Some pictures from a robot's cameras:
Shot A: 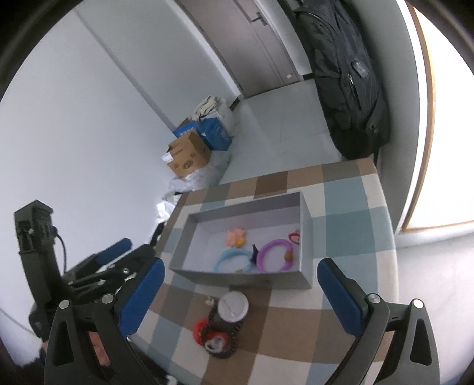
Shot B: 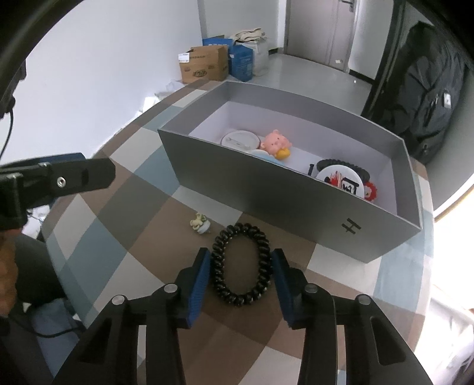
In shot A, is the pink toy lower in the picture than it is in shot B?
yes
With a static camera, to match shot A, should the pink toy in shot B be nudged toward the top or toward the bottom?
toward the bottom
